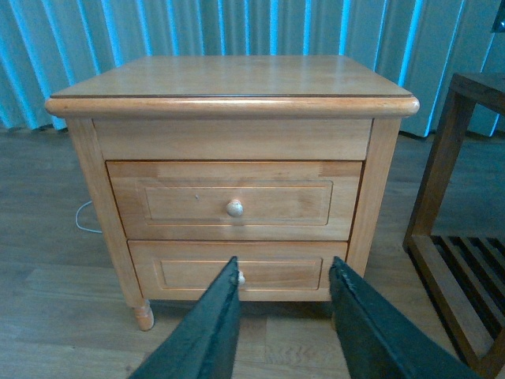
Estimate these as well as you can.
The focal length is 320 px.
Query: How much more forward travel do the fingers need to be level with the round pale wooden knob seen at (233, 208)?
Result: About 0.314 m.
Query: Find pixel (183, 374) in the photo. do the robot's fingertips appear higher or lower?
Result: Higher.
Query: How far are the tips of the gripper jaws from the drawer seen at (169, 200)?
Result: About 0.403 m.
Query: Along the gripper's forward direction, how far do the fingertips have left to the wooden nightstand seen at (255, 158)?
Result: About 0.328 m.
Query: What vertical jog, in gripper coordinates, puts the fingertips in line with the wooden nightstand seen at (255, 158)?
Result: Down 0.108 m.
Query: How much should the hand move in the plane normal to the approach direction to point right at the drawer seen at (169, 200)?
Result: Left 0.137 m and down 0.181 m.
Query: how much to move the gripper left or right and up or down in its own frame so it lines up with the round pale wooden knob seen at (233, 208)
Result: Left 0.037 m and down 0.182 m.
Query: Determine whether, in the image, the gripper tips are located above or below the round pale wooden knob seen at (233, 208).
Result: Below.
